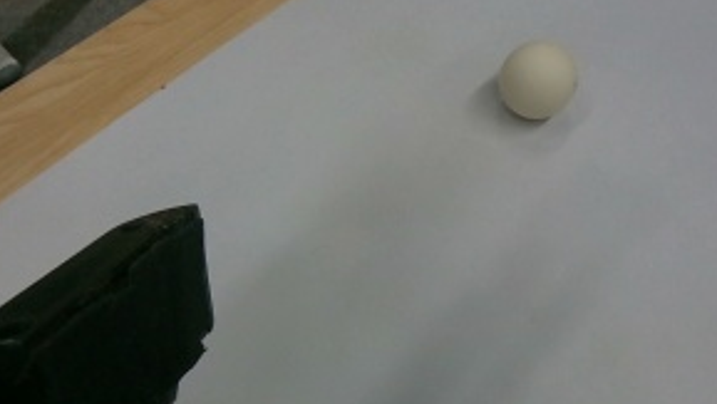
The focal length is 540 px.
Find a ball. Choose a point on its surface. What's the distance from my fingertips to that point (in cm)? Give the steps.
Where the fingertips would meet: pixel (470, 244), depth ≈ 11.4 cm
Ball: pixel (539, 80), depth ≈ 26.8 cm
Forward = object depth − fingertip depth = 26.8 − 11.4 = 15.4 cm
Right of the fingertips ≈ 4.8 cm
Down from the fingertips ≈ -7.2 cm
Distance = √(forward² + right² + down²) = √(15.4² + 4.8² + (-7.2)²) = 17.7 cm
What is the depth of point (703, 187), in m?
0.276
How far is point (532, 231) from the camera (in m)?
0.264
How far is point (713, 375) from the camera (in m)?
0.230
